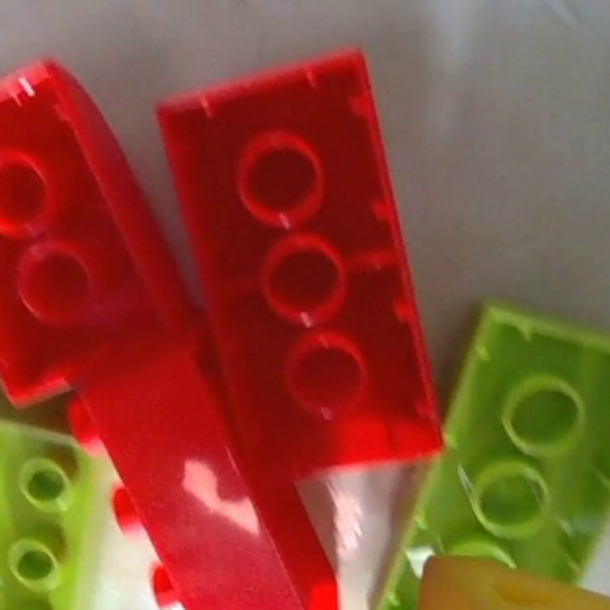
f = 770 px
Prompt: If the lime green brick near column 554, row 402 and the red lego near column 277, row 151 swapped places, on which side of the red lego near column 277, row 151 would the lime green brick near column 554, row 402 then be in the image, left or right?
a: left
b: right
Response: a

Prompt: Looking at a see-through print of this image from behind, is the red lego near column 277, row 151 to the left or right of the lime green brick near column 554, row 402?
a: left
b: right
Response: b

